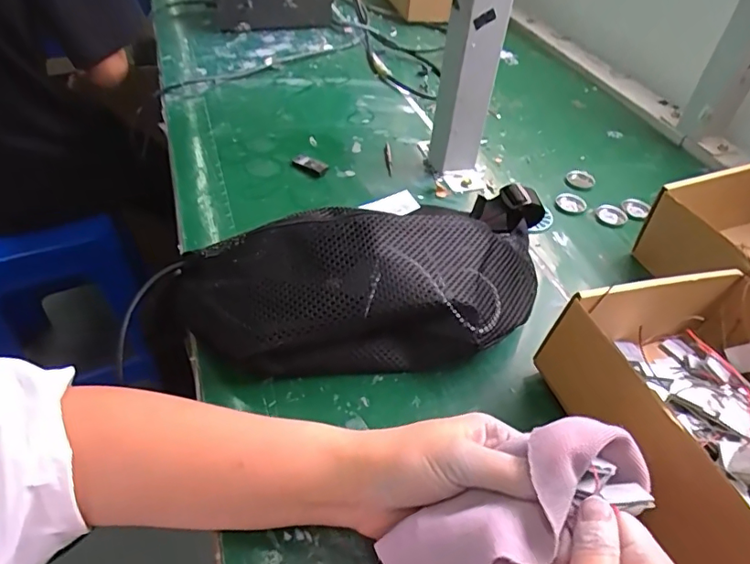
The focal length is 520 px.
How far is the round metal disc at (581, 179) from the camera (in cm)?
59.4
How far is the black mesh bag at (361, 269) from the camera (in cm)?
39.3
